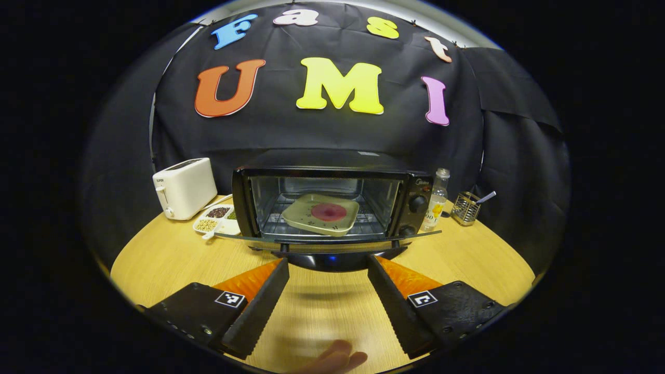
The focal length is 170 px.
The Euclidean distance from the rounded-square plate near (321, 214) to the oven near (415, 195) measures 183 millimetres.
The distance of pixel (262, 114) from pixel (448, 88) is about 876 millimetres.
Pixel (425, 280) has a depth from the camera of 86 millimetres.
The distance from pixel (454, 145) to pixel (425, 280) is 827 millimetres.
